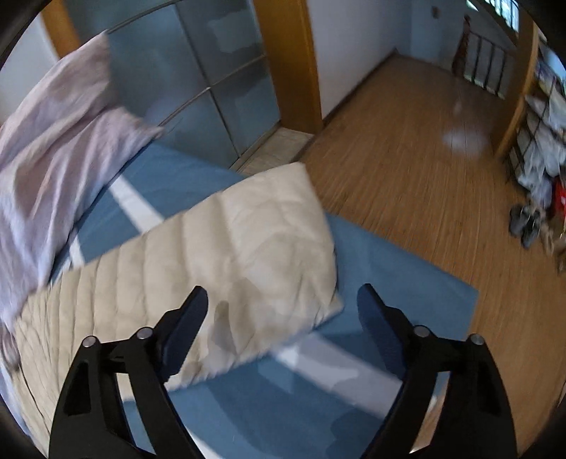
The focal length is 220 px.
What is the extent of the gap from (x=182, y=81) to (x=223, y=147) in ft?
1.526

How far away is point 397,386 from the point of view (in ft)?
0.314

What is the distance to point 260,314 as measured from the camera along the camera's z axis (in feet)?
0.387

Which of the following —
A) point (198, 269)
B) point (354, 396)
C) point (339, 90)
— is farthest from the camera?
point (339, 90)

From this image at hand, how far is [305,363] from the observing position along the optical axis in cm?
11.8

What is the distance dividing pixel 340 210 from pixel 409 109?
116.6 centimetres

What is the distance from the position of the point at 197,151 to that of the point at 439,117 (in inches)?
69.39

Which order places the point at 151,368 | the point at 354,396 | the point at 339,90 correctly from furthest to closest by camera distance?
the point at 339,90, the point at 354,396, the point at 151,368

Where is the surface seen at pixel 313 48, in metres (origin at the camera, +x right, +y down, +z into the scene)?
(0.166, -0.971, 0.864)

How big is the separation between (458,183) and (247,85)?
1329mm

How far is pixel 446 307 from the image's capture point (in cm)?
11.2

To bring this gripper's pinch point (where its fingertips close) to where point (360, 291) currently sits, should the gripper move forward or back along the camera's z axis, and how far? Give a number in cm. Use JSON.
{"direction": "back", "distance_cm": 2.7}

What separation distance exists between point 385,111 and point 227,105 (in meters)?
1.136

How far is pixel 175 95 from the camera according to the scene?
750 mm

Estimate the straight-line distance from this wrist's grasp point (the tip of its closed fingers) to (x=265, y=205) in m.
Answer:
0.060

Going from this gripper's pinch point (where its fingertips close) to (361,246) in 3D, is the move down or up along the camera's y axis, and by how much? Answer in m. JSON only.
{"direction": "up", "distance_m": 0.024}

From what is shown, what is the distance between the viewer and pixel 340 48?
1.056 m

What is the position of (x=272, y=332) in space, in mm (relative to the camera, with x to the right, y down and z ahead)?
(-6, 58, 112)

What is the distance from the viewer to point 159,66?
60.8cm

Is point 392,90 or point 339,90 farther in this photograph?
point 392,90

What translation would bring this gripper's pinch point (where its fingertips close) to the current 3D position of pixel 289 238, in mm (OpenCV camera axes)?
(3, -30, 7)

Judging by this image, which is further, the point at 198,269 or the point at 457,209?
the point at 457,209

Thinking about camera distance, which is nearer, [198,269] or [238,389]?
[238,389]

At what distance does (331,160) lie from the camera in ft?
3.868

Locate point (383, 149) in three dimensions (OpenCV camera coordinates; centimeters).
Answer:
(60.4, -47.5, 114.7)

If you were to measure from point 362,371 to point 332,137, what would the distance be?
1371mm

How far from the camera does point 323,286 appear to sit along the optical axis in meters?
0.121
